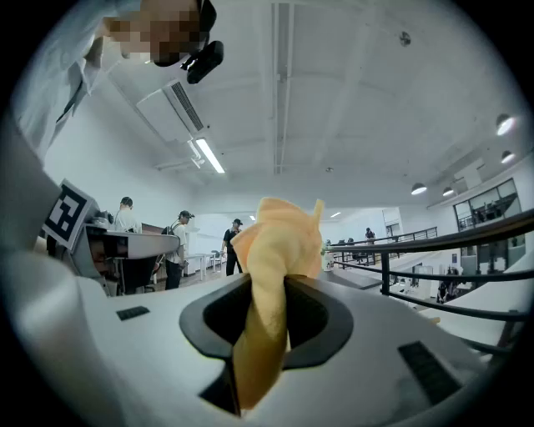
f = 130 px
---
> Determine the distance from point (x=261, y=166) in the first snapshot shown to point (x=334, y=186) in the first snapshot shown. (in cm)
250
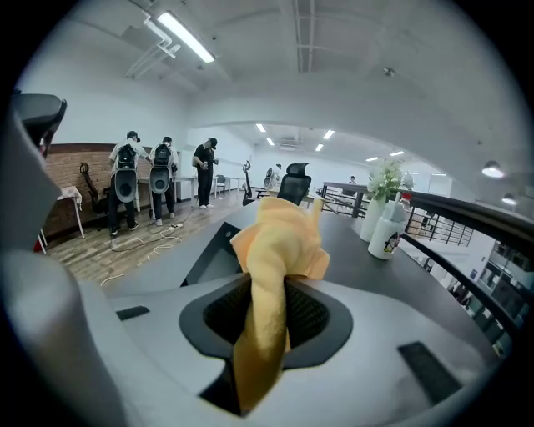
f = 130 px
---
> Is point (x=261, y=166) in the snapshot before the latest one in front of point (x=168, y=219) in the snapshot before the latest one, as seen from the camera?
No.
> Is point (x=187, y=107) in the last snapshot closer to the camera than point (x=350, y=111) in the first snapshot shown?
No.
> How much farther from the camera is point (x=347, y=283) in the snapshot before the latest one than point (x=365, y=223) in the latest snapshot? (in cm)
37
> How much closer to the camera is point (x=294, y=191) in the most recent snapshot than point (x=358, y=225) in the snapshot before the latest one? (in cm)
378
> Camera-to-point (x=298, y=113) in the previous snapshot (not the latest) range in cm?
212
